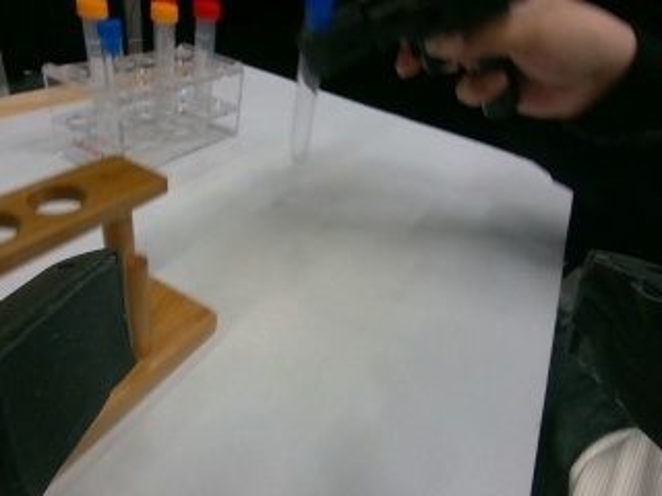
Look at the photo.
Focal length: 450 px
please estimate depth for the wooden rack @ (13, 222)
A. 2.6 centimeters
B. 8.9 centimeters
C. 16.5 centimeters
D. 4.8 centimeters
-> C
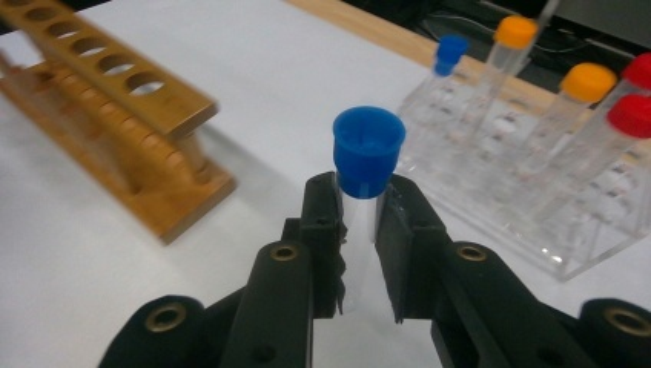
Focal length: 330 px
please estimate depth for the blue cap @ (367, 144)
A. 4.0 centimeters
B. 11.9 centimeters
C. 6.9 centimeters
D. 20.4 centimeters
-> C
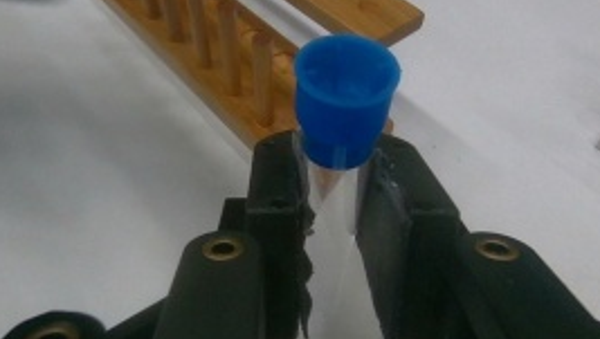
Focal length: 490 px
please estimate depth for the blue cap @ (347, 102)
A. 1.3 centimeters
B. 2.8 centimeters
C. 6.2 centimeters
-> C
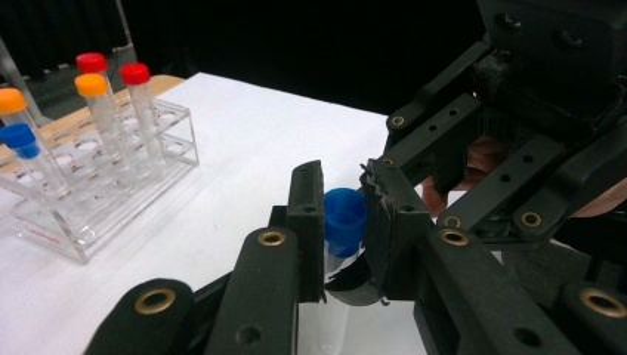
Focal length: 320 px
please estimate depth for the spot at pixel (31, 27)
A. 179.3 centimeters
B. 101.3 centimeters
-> A
